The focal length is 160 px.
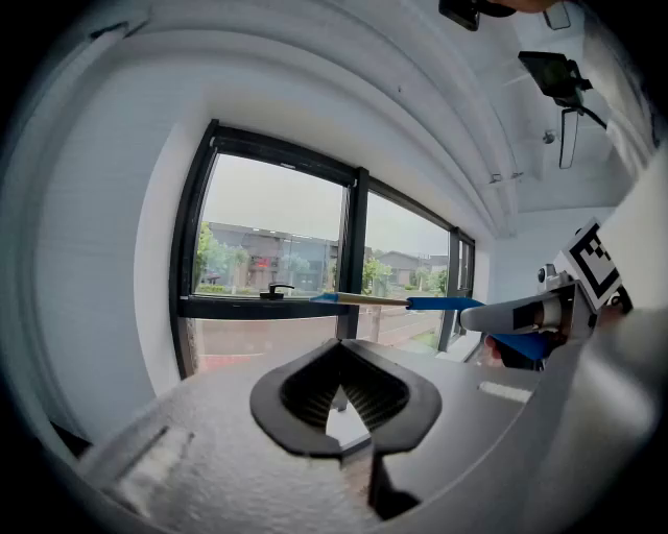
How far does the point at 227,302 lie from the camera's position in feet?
2.00

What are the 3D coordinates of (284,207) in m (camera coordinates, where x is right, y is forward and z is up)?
(-0.280, 0.810, 0.311)

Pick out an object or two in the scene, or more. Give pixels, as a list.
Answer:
- squeegee (380, 302)

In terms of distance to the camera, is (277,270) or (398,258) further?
(398,258)

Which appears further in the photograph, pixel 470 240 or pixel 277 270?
pixel 470 240

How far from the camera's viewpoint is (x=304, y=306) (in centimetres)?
79.7

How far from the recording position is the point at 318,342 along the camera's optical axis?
35.31 inches

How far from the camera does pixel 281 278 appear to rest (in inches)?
31.62

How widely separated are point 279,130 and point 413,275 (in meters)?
1.48

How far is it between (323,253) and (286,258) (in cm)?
21.8

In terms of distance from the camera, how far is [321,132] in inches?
25.96

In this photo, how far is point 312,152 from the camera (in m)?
0.79

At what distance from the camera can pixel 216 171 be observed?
62.4cm

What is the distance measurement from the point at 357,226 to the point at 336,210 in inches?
7.36

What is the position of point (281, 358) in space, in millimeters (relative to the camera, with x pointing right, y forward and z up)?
(-303, 775, -529)

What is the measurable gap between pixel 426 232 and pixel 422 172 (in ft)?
2.54

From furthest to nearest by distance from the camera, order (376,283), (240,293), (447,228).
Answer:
1. (447,228)
2. (376,283)
3. (240,293)

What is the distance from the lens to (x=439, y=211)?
1.40 m
